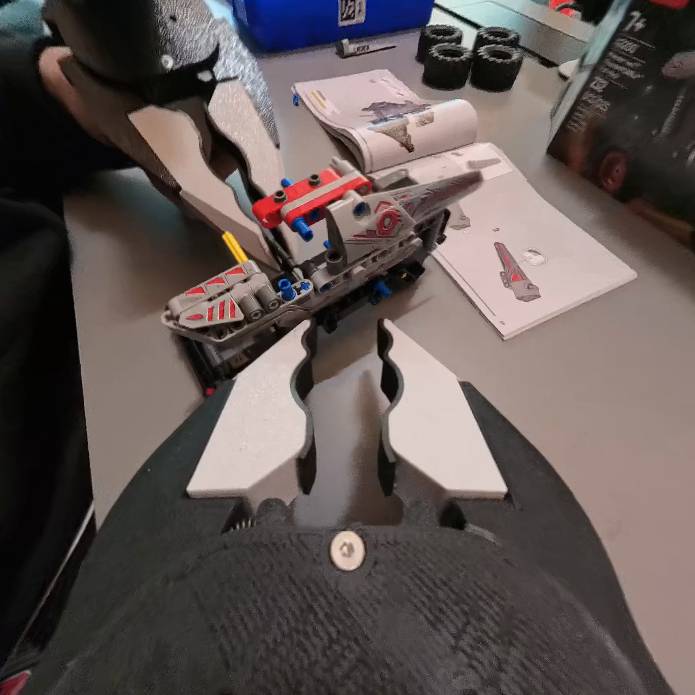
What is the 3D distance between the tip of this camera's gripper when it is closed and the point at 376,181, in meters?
0.07

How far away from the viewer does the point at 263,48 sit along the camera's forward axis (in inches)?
15.61

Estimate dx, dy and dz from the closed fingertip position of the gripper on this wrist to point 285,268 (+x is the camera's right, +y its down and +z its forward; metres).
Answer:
(-0.036, -0.031, 0.016)

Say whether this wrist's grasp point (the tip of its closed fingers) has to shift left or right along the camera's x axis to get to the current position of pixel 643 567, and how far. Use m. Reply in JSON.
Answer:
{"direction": "right", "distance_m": 0.136}

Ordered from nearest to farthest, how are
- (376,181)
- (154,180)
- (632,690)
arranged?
(632,690) < (376,181) < (154,180)

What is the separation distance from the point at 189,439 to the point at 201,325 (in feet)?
0.18

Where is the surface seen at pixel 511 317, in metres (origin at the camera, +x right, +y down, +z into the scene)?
(0.112, -0.021, 0.199)

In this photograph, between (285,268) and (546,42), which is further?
(546,42)

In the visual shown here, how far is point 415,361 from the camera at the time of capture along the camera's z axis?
0.10 metres

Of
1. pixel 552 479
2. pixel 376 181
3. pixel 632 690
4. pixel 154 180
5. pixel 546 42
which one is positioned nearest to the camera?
pixel 632 690

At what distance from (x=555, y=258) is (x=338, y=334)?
0.588ft

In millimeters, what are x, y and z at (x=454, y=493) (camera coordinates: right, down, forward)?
(23, 31, 63)

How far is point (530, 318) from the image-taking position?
0.20 metres

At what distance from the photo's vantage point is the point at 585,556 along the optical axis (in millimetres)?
53

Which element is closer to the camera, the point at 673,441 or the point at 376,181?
the point at 376,181

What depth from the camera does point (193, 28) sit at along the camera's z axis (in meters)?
0.15

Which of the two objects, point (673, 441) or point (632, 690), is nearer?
point (632, 690)

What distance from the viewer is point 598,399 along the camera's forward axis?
0.17m

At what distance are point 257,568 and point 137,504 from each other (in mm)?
31

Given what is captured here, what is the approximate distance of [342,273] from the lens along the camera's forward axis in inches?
5.37

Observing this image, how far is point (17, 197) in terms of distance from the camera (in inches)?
9.03

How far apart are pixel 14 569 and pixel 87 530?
0.03 m

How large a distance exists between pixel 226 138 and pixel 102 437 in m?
0.18

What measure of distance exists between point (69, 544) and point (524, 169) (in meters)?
0.46

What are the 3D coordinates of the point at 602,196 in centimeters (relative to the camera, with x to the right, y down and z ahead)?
(22.8, -13.5, 26.1)

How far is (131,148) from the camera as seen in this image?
146mm

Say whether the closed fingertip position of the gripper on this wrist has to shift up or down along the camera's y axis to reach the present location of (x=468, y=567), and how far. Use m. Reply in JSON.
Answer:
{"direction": "down", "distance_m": 0.050}
